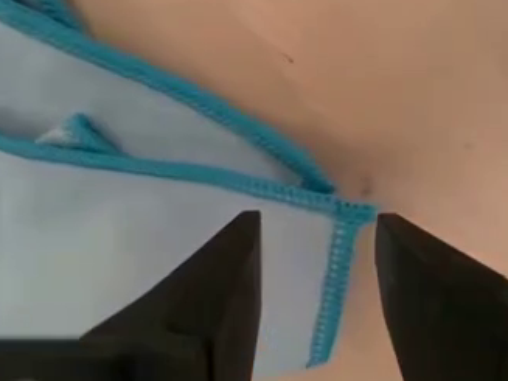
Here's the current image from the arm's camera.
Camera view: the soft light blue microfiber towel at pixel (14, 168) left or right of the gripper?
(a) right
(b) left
(b) left
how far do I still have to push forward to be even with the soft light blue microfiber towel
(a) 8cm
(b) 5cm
(b) 5cm
